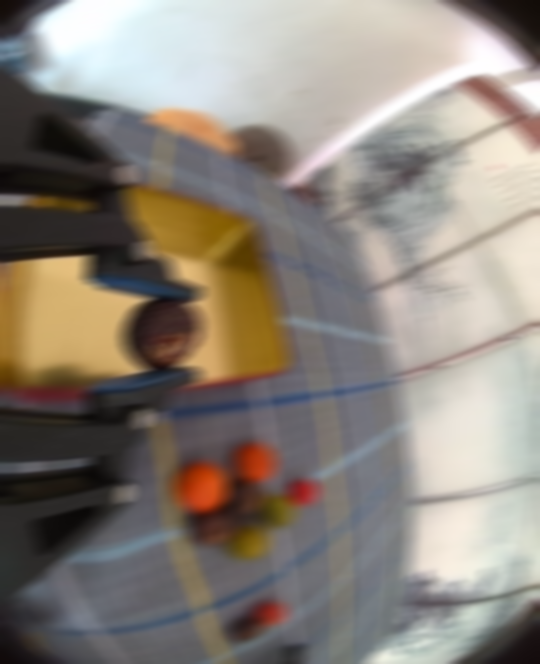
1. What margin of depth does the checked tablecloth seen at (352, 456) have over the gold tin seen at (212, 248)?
roughly 4.6 centimeters
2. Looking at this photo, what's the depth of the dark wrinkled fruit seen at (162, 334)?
roughly 9.5 centimeters
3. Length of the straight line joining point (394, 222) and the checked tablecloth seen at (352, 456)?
roughly 117.7 centimeters
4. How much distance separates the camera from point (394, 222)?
roughly 107.1 centimeters
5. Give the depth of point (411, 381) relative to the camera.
roughly 79.2 centimeters
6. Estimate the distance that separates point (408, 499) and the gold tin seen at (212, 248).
roughly 66.7 centimeters
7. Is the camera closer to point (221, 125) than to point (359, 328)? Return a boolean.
false
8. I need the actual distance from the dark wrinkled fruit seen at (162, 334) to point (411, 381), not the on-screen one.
roughly 92.8 centimeters
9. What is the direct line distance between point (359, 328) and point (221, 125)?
roughly 148.8 centimeters
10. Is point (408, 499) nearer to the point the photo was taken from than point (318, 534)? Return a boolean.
false
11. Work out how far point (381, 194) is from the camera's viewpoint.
roughly 112.4 centimeters
